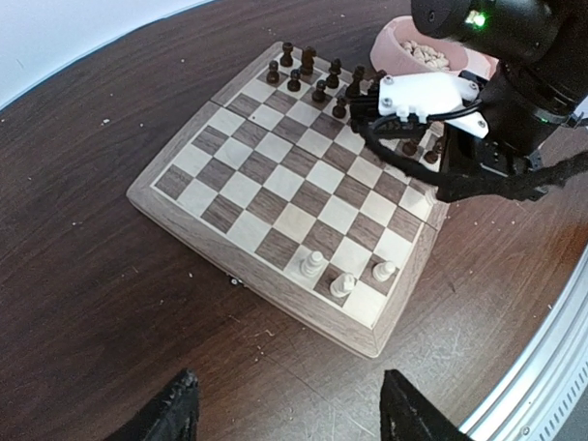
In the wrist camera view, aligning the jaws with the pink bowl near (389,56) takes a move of 5 inches right and 5 inches up.
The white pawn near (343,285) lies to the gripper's right.
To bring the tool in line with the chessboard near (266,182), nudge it left.
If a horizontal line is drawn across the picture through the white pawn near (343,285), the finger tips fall below it.
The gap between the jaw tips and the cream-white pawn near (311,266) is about 7 inches.
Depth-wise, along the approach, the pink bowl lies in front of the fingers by 15 inches.
